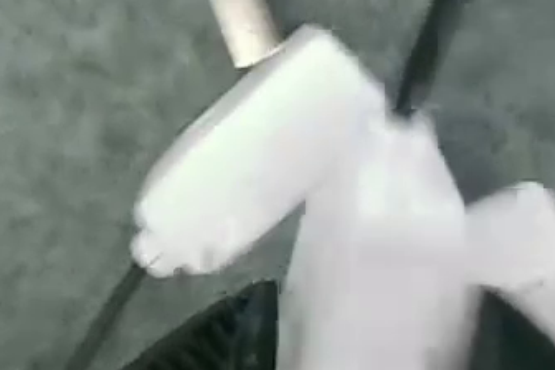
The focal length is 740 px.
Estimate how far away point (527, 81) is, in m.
0.165
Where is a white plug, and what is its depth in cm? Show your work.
Pixel: (245, 164)
Opposite edges: (204, 114), (292, 209)
Span in pixels = √((292 − 204)² + (209 − 114)²) = 129 px
Physical span ≈ 2.4 cm
Depth = focal length × physical span / span in pixels = 740 × 2.4 / 129 = 13.8 cm
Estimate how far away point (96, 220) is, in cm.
16.2
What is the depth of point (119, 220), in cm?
16.3
